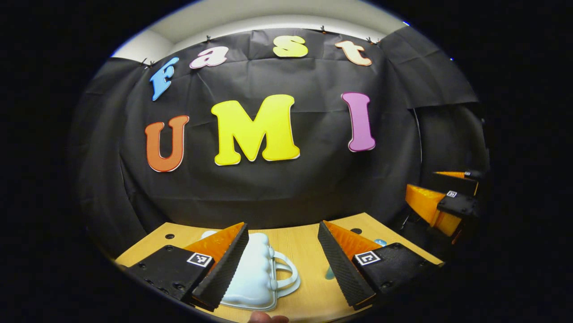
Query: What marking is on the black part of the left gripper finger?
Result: A small black-and-white square marker.
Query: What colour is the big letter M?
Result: The big letter M is yellow.
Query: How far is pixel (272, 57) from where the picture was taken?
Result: ~493 mm
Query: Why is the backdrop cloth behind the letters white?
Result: It isn't white; it's black.
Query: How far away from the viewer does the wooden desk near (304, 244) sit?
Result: ~455 mm
